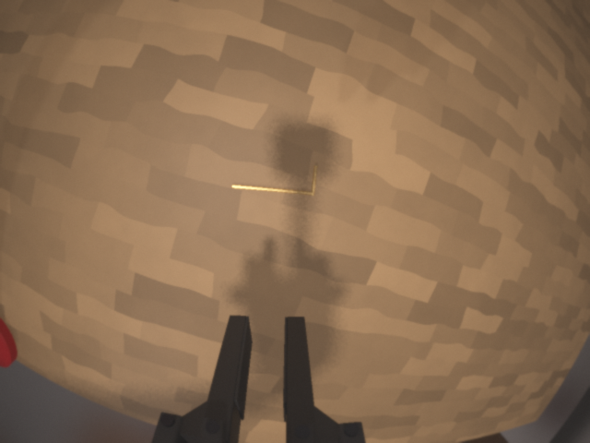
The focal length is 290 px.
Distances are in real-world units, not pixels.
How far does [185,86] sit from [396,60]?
0.668 feet

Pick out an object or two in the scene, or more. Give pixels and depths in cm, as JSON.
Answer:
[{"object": "hex key", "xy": [282, 190], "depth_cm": 25.2}]

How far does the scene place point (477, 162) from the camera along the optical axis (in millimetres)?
277

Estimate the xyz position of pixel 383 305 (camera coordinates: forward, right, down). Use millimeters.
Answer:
(290, 95, 89)

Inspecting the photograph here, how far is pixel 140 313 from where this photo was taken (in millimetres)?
257

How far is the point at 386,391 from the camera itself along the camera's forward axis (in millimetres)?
318

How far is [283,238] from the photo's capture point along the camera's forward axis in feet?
0.861

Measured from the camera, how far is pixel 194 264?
25.6 centimetres

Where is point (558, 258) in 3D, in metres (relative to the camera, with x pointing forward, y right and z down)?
(0.330, 0.428, 0.061)

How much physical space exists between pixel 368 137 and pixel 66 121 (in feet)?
0.978

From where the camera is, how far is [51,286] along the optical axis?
23.8 cm

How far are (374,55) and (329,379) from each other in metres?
0.351

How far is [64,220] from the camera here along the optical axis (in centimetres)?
22.9

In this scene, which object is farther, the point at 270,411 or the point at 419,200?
the point at 270,411

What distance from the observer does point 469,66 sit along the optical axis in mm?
256

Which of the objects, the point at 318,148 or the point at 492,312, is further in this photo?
the point at 492,312

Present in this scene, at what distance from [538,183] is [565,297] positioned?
0.260 m
